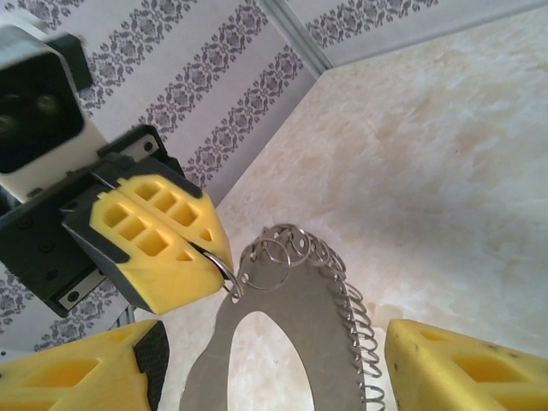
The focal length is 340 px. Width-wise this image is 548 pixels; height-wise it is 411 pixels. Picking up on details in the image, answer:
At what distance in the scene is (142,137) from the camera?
19.5 cm

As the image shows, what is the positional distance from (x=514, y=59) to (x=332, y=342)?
409 millimetres

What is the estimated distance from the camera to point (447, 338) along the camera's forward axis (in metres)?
0.08

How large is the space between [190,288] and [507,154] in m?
0.32

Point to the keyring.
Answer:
[330,321]

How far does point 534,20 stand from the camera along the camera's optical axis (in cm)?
40.4

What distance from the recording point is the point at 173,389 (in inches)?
17.66

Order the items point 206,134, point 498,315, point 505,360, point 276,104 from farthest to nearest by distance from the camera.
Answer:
1. point 276,104
2. point 206,134
3. point 498,315
4. point 505,360

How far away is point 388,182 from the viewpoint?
408mm

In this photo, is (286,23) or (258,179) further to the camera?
(286,23)

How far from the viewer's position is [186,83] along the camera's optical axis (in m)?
0.73

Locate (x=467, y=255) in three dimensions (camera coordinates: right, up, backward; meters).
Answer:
(0.164, -0.039, -0.282)

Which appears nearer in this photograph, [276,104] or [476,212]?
[476,212]

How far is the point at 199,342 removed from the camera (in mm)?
474

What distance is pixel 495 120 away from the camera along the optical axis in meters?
0.35

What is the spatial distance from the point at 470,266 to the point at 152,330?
0.891ft

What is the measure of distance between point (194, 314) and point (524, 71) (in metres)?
0.54

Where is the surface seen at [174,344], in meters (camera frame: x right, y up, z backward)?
(-0.154, -0.209, -0.518)
